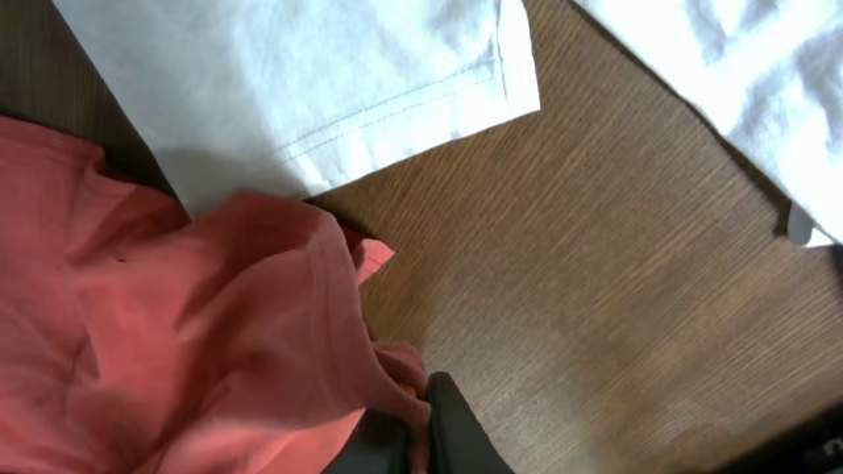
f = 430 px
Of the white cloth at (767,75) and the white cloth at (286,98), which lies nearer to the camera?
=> the white cloth at (767,75)
